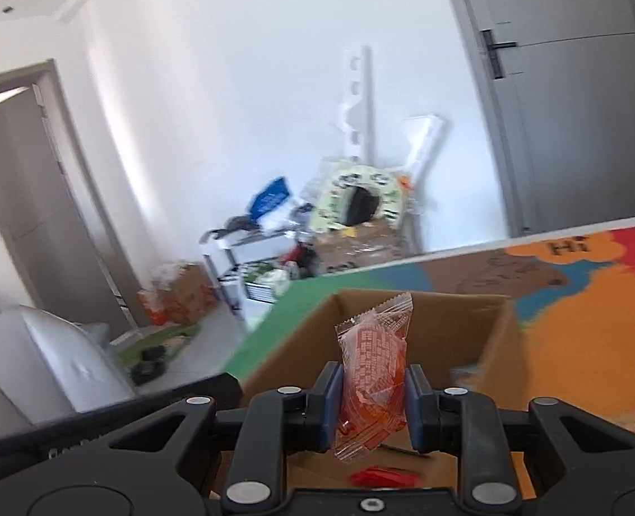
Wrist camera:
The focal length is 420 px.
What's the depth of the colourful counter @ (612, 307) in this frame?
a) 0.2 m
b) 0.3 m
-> b
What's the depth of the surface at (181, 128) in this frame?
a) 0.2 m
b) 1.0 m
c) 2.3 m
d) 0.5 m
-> c
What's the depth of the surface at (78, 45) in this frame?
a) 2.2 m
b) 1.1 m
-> a
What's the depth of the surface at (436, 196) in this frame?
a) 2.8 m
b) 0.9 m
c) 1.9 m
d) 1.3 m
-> c
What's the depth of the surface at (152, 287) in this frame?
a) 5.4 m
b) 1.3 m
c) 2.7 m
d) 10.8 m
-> c
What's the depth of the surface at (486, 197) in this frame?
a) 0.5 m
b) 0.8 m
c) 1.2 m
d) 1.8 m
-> d
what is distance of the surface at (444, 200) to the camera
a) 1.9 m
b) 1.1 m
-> a
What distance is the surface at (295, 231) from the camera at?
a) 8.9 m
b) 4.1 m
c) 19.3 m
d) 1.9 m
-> d
